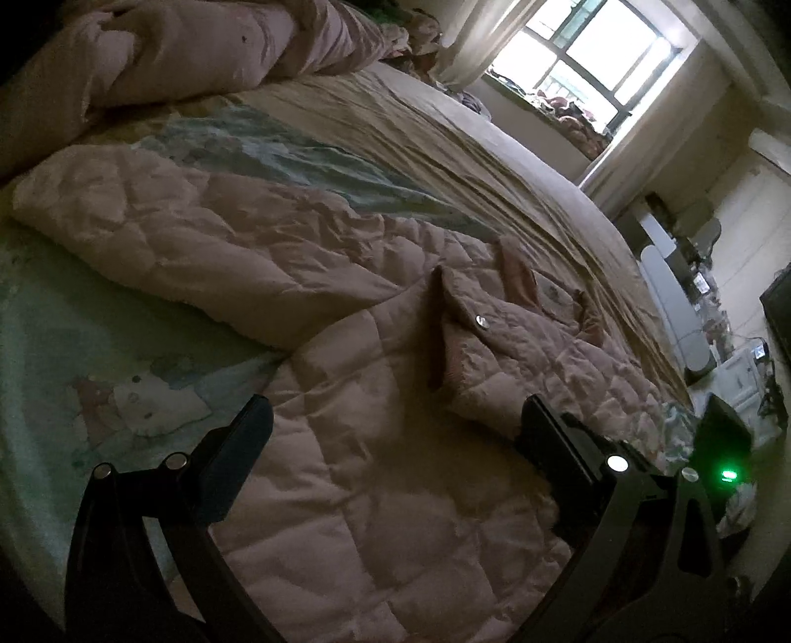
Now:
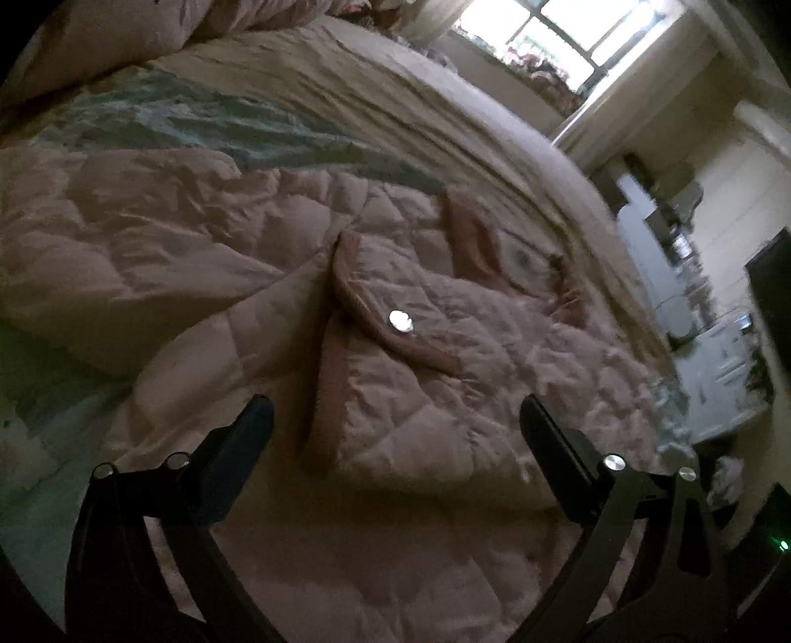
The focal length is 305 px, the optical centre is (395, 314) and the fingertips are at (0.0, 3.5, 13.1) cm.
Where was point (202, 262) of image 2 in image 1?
[348, 275]
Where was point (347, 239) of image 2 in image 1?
[445, 270]
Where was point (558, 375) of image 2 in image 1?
[578, 372]
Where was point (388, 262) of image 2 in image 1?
[471, 287]
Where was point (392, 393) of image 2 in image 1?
[484, 360]
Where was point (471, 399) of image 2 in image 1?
[524, 373]
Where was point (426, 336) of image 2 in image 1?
[497, 333]
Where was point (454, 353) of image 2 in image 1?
[512, 345]
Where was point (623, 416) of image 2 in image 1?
[631, 412]
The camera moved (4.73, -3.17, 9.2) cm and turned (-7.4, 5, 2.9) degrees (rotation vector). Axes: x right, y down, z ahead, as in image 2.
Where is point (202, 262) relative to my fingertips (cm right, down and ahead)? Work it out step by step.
Same point in image 1: (348, 275)
Lens distortion: too large to triangulate
Estimated depth ≈ 14.3 cm
Right of the camera ≈ -10.7 cm
Down from the camera ≈ -2.9 cm
From the fingertips = (right, down, depth) − fingertips = (-10.7, -2.9, 14.3) − (0.0, 3.5, 13.1) = (-10.7, -6.4, 1.2) cm
Between the fingers? no
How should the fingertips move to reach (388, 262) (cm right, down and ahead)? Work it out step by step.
Same point in image 1: (471, 287)
Lens distortion: small
With the camera's turn undone = (471, 287) rotated by (7.4, -5, -2.9) degrees = (442, 244)
Disparity in x = 442 − 388 = 54 px
Pixels from centre = 442 − 395 = 47 px
Depth = (focal length × move right − pixels from centre × move ahead) / disparity = (305 × 4.73 − 47 × 9.2) / 54 = (1442.65 − 432.4) / 54 = 1010.25 / 54 = 18.7 cm
Right of the camera = (x − centre x) × depth / focal length = (388 − 395) × 18.7 / 305 = -0.4 cm
Down from the camera = (y − centre y) × depth / focal length = (262 − 314) × 18.7 / 305 = -3.2 cm
From the fingertips = (right, down, depth) − fingertips = (-0.4, -3.2, 18.7) − (0.0, 3.5, 13.1) = (-0.4, -6.7, 5.6) cm
Between the fingers? no
